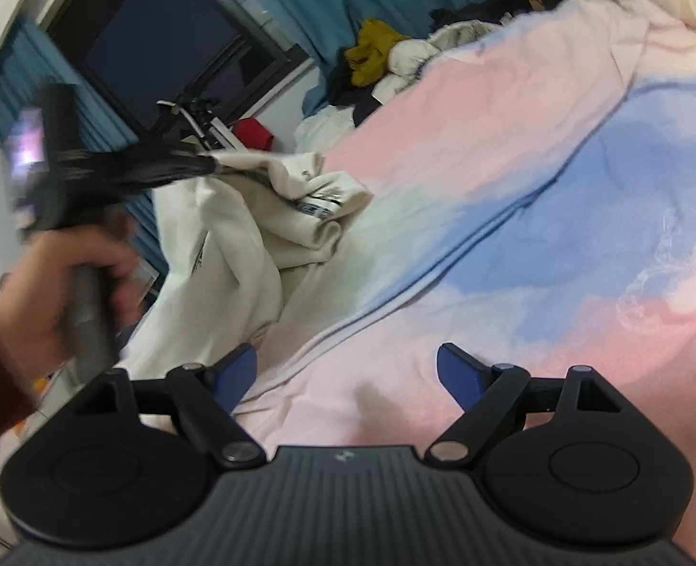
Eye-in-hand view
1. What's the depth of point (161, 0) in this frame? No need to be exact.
125 cm
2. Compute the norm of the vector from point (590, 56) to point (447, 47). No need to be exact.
77 cm
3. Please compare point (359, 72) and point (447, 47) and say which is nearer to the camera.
point (447, 47)
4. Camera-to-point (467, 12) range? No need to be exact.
102 cm
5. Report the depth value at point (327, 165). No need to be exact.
54 cm
